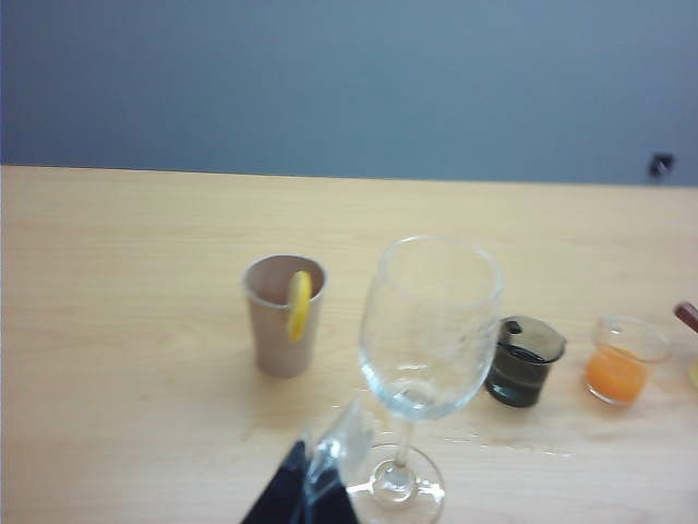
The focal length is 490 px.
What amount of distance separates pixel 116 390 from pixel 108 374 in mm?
21

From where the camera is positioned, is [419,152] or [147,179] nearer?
[147,179]

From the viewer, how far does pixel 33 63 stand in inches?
65.95

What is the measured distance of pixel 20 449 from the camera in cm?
37.6

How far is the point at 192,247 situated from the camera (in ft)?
2.019

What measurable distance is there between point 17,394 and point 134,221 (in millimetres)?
293

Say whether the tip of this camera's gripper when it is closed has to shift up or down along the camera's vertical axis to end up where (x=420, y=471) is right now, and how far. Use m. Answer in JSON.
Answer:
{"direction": "down", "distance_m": 0.122}

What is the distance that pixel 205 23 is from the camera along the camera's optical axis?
1630 mm

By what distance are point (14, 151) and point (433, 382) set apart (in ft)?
6.966

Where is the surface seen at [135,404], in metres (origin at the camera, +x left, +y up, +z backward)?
(0.186, -0.118, -0.417)

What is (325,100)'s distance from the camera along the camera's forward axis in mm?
1806

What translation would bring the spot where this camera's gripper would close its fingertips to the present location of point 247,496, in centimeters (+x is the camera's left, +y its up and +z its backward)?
(7.1, -13.0, -26.5)

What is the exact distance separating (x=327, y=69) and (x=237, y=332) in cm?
145.2

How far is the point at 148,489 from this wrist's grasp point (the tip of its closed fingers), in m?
0.324

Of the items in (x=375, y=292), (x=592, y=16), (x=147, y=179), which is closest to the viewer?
(x=375, y=292)

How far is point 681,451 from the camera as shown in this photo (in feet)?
1.370

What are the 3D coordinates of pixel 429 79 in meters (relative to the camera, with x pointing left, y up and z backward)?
(-0.254, 0.662, -1.784)

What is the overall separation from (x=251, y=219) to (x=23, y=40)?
59.30 inches

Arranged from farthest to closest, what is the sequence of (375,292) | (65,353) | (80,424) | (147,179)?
(147,179)
(65,353)
(80,424)
(375,292)

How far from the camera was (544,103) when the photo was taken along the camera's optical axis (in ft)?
6.183

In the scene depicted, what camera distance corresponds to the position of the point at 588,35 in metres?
1.761

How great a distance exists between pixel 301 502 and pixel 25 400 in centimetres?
42.7

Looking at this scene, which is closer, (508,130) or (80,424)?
(80,424)

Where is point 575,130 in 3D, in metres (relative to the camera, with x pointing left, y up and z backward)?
(-0.858, 0.526, -1.968)

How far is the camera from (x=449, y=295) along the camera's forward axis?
29.2cm

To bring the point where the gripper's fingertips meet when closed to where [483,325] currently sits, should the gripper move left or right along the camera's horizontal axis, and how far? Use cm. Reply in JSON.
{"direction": "right", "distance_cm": 7.5}

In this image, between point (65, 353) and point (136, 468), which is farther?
point (65, 353)
